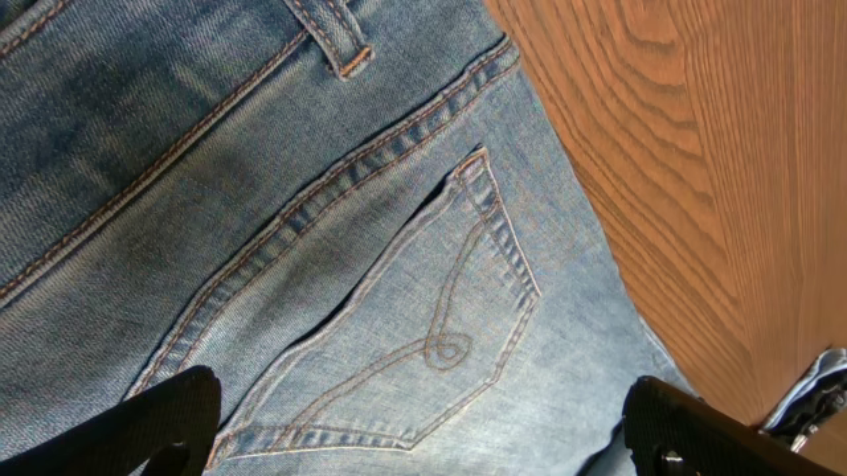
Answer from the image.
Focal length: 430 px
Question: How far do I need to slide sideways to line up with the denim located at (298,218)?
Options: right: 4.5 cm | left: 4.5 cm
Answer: left: 4.5 cm

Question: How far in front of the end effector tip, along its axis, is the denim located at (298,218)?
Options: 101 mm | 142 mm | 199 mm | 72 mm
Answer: 72 mm

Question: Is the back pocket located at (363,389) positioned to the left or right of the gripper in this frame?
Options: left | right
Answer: left

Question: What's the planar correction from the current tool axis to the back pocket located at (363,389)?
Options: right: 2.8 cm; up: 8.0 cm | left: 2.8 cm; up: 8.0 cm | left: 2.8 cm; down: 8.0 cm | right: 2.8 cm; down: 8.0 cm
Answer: left: 2.8 cm; down: 8.0 cm

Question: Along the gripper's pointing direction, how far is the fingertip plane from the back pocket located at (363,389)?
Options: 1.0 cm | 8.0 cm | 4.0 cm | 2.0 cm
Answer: 8.0 cm

